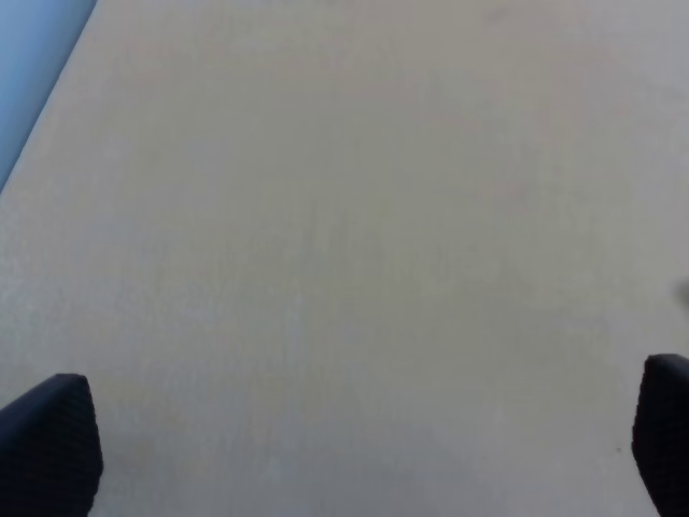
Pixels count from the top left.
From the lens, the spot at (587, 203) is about 447 millimeters away.
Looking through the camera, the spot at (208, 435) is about 358 millimeters away.
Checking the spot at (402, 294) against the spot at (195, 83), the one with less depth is the spot at (402, 294).
